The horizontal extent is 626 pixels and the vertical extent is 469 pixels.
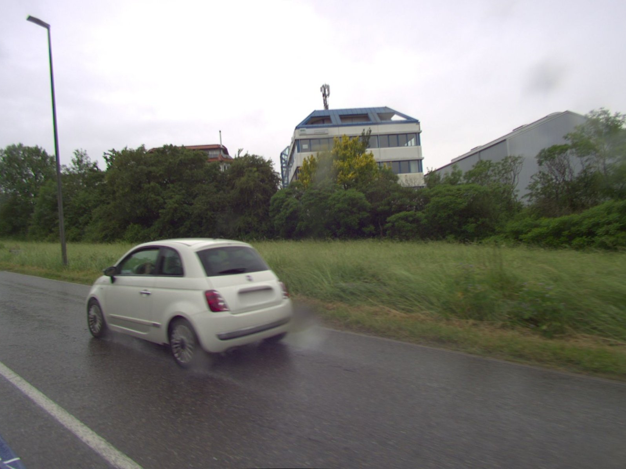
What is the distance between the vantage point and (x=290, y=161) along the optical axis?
5615 cm

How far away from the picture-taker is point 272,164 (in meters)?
41.9

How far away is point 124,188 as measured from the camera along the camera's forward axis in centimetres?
3732

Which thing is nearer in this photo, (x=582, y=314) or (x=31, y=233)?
(x=582, y=314)

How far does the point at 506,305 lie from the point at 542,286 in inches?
42.4

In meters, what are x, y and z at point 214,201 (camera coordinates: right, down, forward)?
(-9.16, -3.00, 35.58)

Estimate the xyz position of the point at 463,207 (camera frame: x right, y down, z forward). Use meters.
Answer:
(10.46, -1.83, 27.92)

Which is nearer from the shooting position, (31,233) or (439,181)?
(439,181)

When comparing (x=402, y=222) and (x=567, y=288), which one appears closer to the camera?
(x=567, y=288)

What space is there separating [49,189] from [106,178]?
13.0 metres

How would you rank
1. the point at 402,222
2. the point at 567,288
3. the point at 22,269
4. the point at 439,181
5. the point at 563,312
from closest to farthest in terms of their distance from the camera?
1. the point at 563,312
2. the point at 567,288
3. the point at 22,269
4. the point at 402,222
5. the point at 439,181

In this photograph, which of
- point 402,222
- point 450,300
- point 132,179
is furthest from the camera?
point 132,179

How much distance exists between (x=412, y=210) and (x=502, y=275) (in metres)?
28.1

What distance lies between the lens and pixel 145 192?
118 ft

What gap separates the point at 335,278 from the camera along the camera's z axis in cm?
433

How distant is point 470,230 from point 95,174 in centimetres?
3994

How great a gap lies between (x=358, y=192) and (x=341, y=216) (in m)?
4.60

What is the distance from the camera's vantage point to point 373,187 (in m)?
32.9

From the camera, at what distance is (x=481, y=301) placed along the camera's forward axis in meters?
5.75

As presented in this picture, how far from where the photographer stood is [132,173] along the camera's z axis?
129 feet

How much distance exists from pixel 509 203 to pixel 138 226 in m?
34.5

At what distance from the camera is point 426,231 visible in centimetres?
3066

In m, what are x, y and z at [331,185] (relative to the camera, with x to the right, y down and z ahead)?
(1.45, -3.85, 31.85)
